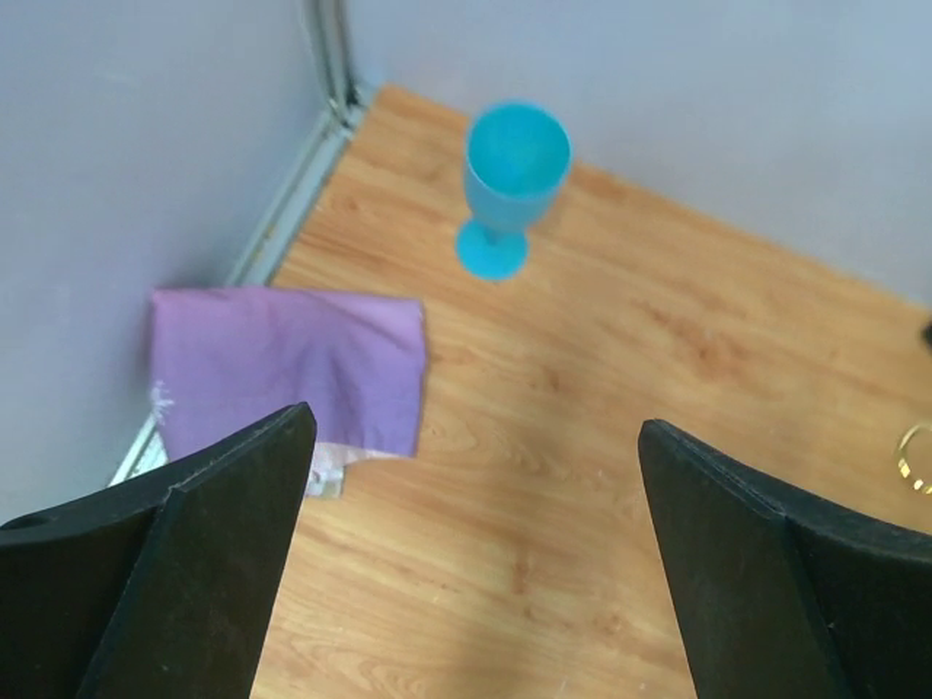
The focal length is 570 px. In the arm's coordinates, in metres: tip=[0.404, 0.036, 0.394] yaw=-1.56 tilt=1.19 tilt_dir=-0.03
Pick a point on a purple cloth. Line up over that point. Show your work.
Purple cloth: at (241, 353)
Going straight down, the gripper lands at: (432, 506)
Gap right in the image ≈ -0.170 m
Gap up in the image ≈ 0.119 m
Image right, in the arm's axes = (cos(yaw), sin(yaw)) = (cos(-1.56), sin(-1.56)) = (0.011, -1.000)
Image up, in the arm's axes = (-sin(yaw), cos(yaw)) = (1.000, 0.011)
Move = gap right × image right + gap up × image up = -0.170 × (0.011, -1.000) + 0.119 × (1.000, 0.011) = (0.117, 0.171) m
Goal = tip + move = (0.404, 0.036) + (0.117, 0.171) = (0.521, 0.207) m
Length of the move = √(0.117² + 0.171²) = 0.207 m
Already lined up (within 0.02 m)? 0.207 ≥ 0.02, so no
